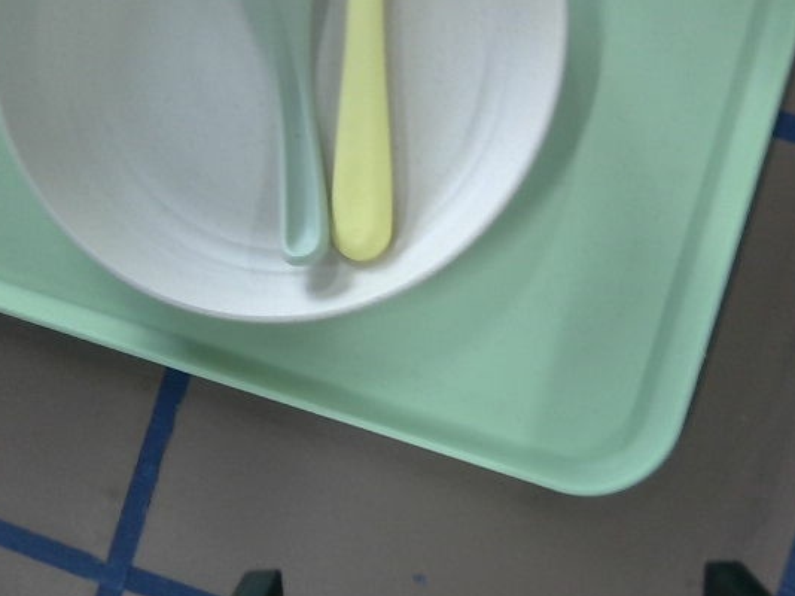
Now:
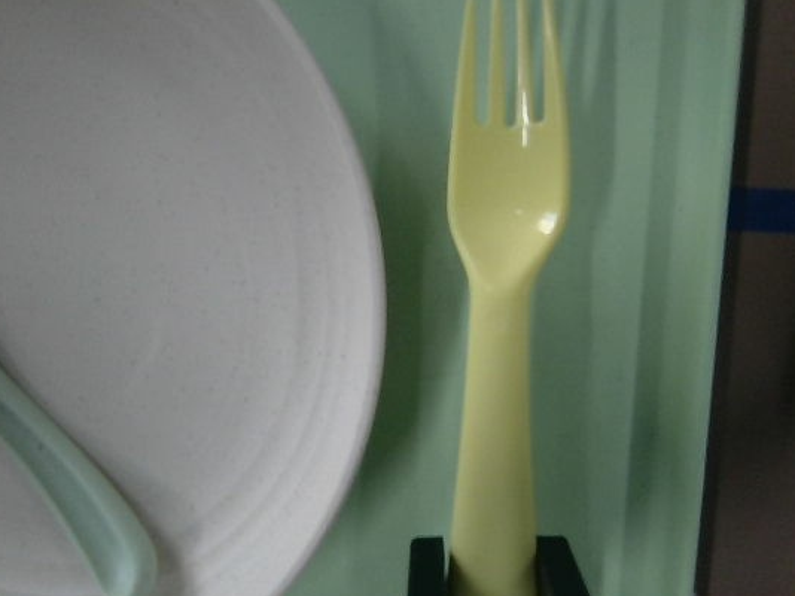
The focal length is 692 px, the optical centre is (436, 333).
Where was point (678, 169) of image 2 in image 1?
[752, 85]
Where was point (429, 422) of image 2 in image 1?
[551, 210]
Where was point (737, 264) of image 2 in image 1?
[773, 156]
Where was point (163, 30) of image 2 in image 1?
out of view
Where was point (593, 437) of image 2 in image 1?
[657, 245]
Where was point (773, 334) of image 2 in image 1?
[785, 206]
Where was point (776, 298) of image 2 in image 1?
[792, 184]
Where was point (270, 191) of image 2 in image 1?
[489, 27]
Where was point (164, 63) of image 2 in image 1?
out of view
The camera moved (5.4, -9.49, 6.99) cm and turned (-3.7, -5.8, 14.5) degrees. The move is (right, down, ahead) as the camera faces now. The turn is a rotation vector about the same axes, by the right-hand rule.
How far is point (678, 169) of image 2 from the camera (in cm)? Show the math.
In image 1: (752, 85)
Lens distortion: small
Without the rotation = (752, 85) rotated by (3.7, 5.8, -14.5) degrees = (766, -67)
Shift in y = -67 - 169 = -236 px
Pixels from centre = -67 - 333 = -400 px
Depth = (focal length * move down - pixels from centre * move ahead) / shift = (692 * (-9.49) - (-400) * 6.99) / (-236) = (-6567.08 - (-2796)) / (-236) = -3771.08 / (-236) = 16.0 cm
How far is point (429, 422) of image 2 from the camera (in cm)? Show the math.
In image 1: (551, 210)
Lens distortion: small
Without the rotation = (551, 210) rotated by (3.7, 5.8, -14.5) degrees = (584, 126)
Shift in y = 126 - 422 = -296 px
Pixels from centre = 126 - 333 = -207 px
Depth = (focal length * move down - pixels from centre * move ahead) / shift = (692 * (-9.49) - (-207) * 6.99) / (-296) = (-6567.08 - (-1446.93)) / (-296) = -5120.15 / (-296) = 17.3 cm
